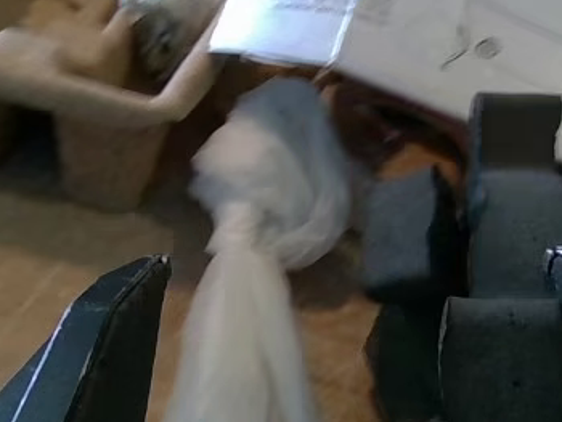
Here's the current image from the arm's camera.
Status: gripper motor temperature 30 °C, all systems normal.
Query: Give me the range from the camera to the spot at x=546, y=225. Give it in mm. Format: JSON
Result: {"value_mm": 123}
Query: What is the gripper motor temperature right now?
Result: 30 °C
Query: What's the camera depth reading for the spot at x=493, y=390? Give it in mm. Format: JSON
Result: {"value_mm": 101}
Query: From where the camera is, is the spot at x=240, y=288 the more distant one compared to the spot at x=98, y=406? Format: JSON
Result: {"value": true}
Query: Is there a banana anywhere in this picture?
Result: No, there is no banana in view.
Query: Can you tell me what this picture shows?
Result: It is a blurry close-up of a twisted, whitish translucent plastic item above a brown surface, with black gripper parts at the sides, a beige container at the upper left and a white object at the top.
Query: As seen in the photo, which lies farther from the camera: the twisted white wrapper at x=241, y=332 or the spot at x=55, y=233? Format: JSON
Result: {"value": "spot at x=55, y=233"}
